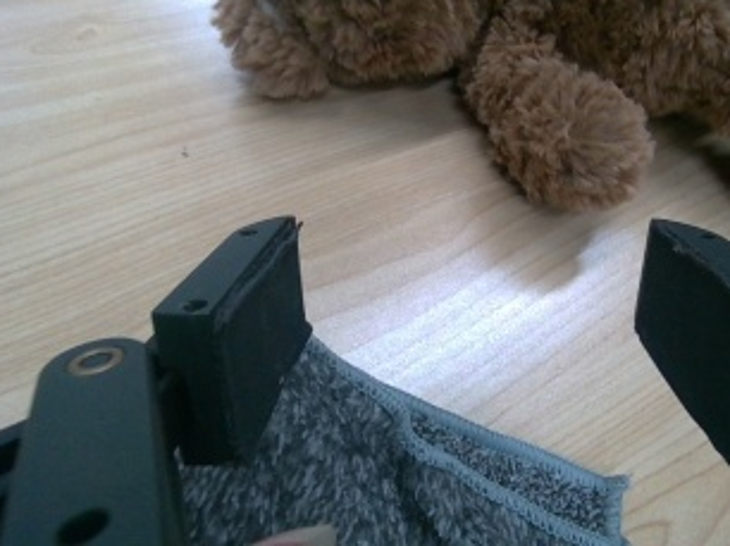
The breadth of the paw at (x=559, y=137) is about 5.3 centimeters.
